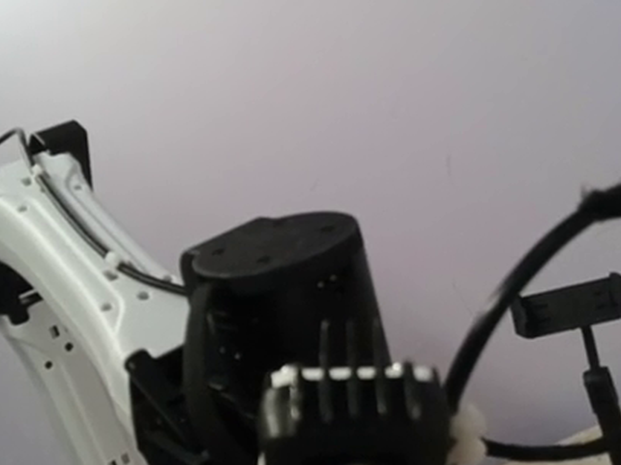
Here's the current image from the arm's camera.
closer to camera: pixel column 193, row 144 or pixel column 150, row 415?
pixel column 150, row 415
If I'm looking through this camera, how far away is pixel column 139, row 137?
764 mm
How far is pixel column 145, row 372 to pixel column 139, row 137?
482 mm
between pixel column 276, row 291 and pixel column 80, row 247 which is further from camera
pixel column 80, row 247
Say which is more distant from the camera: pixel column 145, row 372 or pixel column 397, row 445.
pixel column 145, row 372
